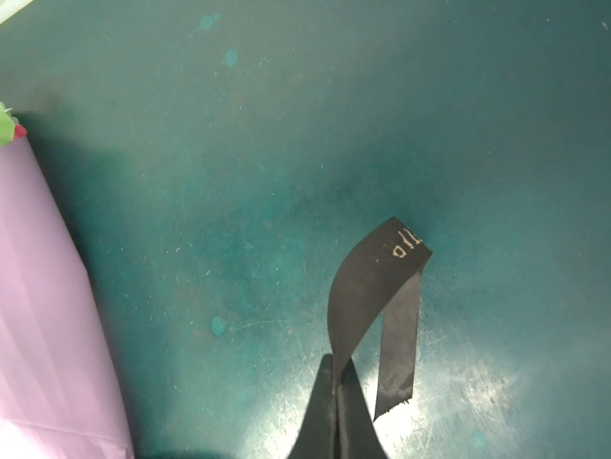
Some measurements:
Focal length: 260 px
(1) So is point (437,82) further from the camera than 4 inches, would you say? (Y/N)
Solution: Y.
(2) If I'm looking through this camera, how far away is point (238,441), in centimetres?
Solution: 22.2 centimetres.
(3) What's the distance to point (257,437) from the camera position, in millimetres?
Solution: 217 millimetres.
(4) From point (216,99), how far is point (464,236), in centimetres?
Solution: 23.3 centimetres.
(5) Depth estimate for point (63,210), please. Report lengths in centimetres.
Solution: 29.4 centimetres.
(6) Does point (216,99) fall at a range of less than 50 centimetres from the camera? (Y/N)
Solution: Y.
